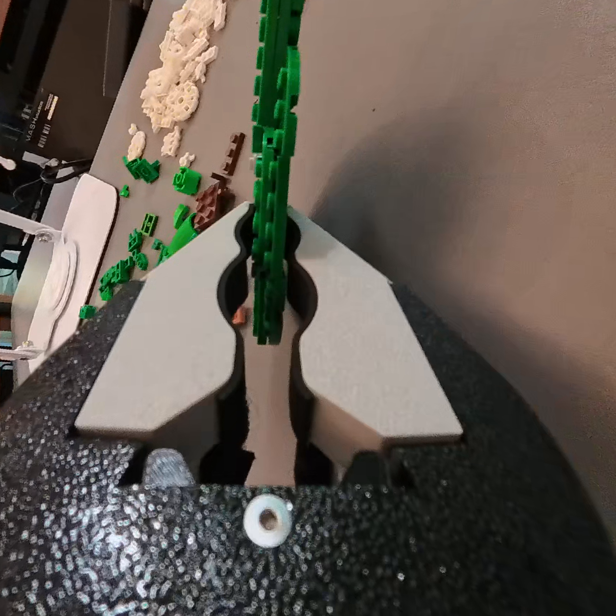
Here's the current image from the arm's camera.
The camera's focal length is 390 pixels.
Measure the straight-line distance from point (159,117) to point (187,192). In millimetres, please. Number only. 98
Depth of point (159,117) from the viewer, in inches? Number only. 10.8
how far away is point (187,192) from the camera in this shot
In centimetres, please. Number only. 22.7
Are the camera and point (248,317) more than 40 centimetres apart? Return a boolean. False
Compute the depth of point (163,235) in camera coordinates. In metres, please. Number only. 0.252
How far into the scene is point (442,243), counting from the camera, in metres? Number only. 0.122
